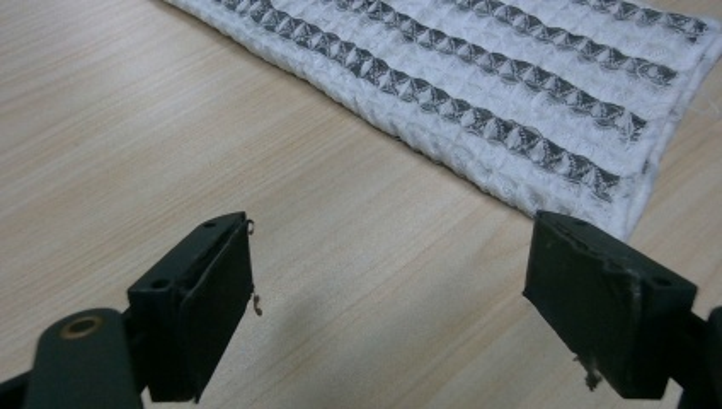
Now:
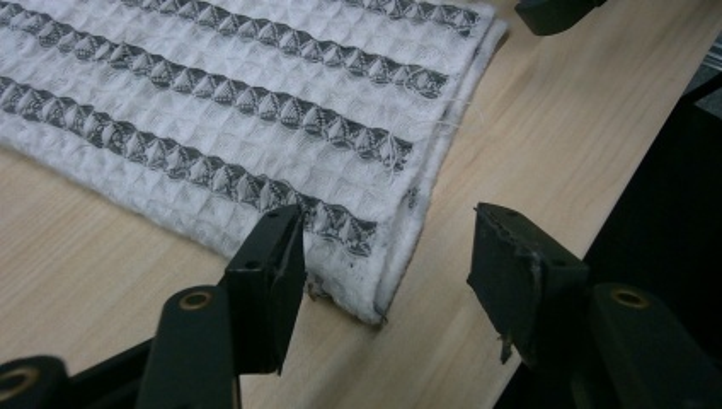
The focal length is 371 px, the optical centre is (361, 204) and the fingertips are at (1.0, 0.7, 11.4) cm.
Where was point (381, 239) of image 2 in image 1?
[623, 190]
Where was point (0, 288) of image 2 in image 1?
[272, 170]
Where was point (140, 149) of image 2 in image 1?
[391, 84]
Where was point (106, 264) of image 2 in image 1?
[359, 169]
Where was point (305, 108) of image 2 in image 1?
[543, 76]
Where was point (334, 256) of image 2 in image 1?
[582, 195]
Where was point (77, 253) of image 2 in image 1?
[336, 154]
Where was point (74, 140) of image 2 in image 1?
[337, 67]
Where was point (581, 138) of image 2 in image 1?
out of view
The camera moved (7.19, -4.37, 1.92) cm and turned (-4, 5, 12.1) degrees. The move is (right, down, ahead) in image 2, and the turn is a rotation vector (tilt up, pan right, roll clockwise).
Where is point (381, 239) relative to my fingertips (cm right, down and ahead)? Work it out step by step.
Match in image 1: (623, 190)
Lens distortion: small
With the camera's turn undone = (623, 190) rotated by (4, -5, -12.1) degrees = (569, 117)
Parallax in x = 569 - 381 = 188 px
Pixels from centre = 569 - 361 = 208 px
Depth = (focal length * move right - pixels from centre * move ahead) / parallax = (371 * 7.19 - 208 * 1.92) / 188 = (2667.49 - 399.36) / 188 = 2268.13 / 188 = 12.1 cm
Right of the camera = (x - centre x) * depth / focal length = (381 - 361) * 12.1 / 371 = 0.7 cm
Down from the camera = (y - centre y) * depth / focal length = (239 - 204) * 12.1 / 371 = 1.1 cm
Offset = (right, down, depth) - fingertips = (0.7, 1.1, 12.1) - (1.0, 0.7, 11.4) = (-0.3, 0.4, 0.7) cm
Between the fingers? maybe
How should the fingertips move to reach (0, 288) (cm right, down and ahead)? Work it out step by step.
Match in image 1: (272, 170)
Lens distortion: small
With the camera's turn undone = (272, 170) rotated by (4, -5, -12.1) degrees = (228, 166)
Parallax in x = 228 - 0 = 228 px
Pixels from centre = 228 - 361 = -133 px
Depth = (focal length * move right - pixels from centre * move ahead) / parallax = (371 * 7.19 - (-133) * 1.92) / 228 = (2667.49 - (-255.36)) / 228 = 2922.85 / 228 = 12.8 cm
Right of the camera = (x - centre x) * depth / focal length = (0 - 361) * 12.8 / 371 = -12.5 cm
Down from the camera = (y - centre y) * depth / focal length = (288 - 204) * 12.8 / 371 = 2.9 cm
Offset = (right, down, depth) - fingertips = (-12.5, 2.9, 12.8) - (1.0, 0.7, 11.4) = (-13.5, 2.2, 1.4) cm
Between the fingers? no
